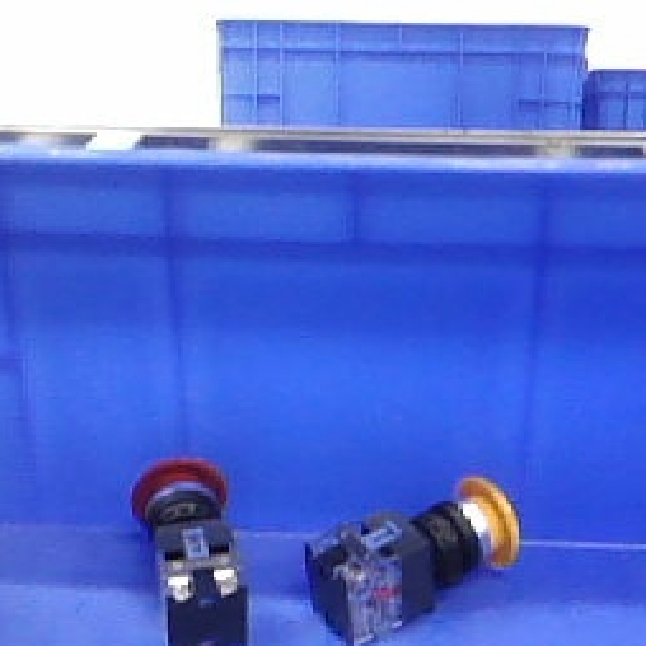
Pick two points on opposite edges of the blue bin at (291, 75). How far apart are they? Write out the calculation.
Real size ≈ 41.9 cm
Opposite edges: (221, 73), (582, 78)
Size in the image = √((582 - 221)² + (78 - 73)²) = 361 px
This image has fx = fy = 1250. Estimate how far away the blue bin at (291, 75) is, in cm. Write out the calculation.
Depth = focal length × real size / size in the image = 1250 × 41.9 / 361 = 145.1 cm
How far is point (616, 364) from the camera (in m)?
0.488
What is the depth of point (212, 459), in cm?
51.4
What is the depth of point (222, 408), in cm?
50.3
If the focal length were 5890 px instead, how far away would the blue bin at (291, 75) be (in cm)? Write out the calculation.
Depth = focal length × real size / size in the image = 5890 × 41.9 / 361 = 683.6 cm
